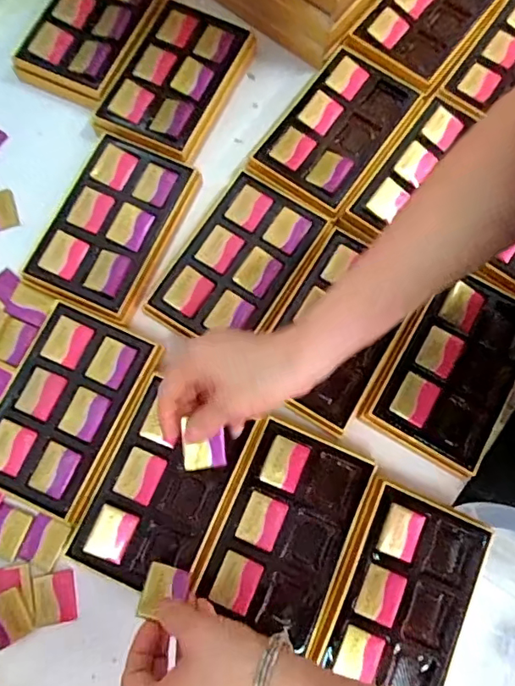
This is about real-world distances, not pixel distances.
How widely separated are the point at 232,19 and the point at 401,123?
217 millimetres

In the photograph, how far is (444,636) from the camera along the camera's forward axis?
1.397 ft

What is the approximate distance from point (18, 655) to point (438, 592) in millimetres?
344

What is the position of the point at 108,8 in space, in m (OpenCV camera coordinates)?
(-0.156, -0.351, 0.558)

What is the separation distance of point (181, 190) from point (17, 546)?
13.74 inches

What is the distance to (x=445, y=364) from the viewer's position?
474mm

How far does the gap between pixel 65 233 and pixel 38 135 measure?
14.6 cm

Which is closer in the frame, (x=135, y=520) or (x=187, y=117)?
(x=135, y=520)

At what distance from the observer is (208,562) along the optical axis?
1.375ft

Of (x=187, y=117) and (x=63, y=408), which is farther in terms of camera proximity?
(x=187, y=117)

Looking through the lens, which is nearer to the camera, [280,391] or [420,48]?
[280,391]

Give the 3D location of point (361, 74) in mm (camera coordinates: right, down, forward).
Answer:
(106, -275, 544)

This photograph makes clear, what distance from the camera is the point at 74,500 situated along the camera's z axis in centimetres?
43.4

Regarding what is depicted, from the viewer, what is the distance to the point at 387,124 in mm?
533

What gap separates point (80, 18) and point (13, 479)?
0.47 m

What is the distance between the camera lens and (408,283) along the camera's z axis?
13.39 inches

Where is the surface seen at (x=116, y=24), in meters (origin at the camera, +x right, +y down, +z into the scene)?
(-0.149, -0.336, 0.561)

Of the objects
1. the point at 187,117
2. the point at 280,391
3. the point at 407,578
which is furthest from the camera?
the point at 187,117

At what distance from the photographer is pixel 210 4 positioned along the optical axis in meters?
0.57

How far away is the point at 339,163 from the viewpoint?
1.673 feet

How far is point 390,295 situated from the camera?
0.34m

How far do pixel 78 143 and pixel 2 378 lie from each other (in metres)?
0.26

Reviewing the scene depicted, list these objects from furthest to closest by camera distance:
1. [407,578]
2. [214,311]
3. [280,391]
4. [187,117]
[187,117] > [214,311] > [407,578] > [280,391]
